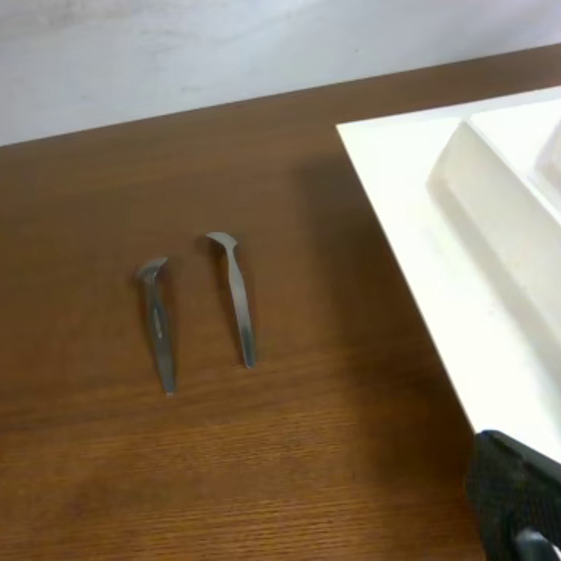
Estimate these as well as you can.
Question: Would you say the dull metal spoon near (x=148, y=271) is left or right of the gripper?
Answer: Left

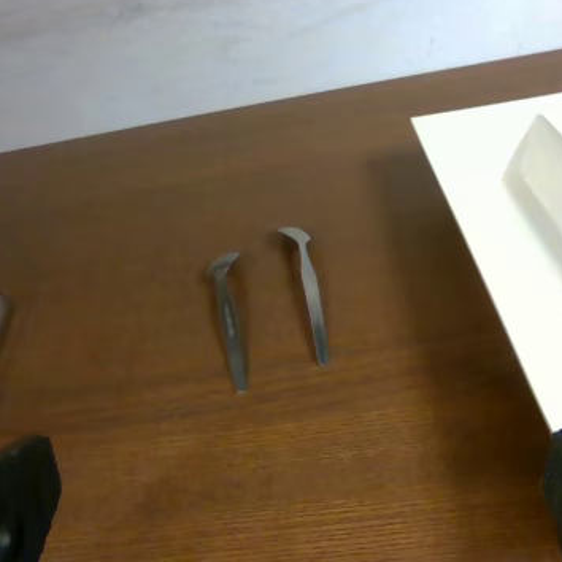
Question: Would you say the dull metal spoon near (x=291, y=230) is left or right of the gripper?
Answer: Left

